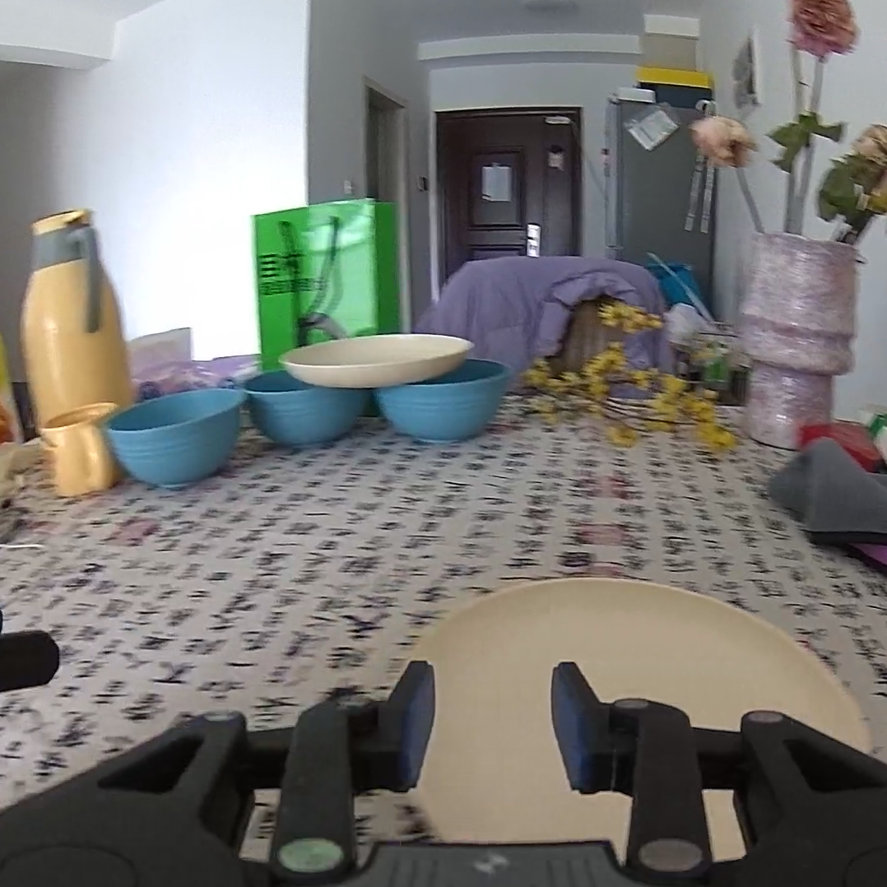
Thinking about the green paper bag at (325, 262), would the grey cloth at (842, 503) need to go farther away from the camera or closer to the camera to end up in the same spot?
Farther.
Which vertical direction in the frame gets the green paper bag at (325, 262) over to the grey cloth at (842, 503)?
Down.
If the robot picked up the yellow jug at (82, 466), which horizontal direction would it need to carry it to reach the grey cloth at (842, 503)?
Right.
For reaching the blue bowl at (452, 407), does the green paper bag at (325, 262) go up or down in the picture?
Down.
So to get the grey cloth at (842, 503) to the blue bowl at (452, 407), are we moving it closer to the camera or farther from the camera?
Farther.
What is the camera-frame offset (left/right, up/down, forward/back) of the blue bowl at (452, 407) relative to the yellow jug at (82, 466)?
37.1cm right / 5.4cm up / 7.0cm forward.
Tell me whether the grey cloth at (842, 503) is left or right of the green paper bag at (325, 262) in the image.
Right.
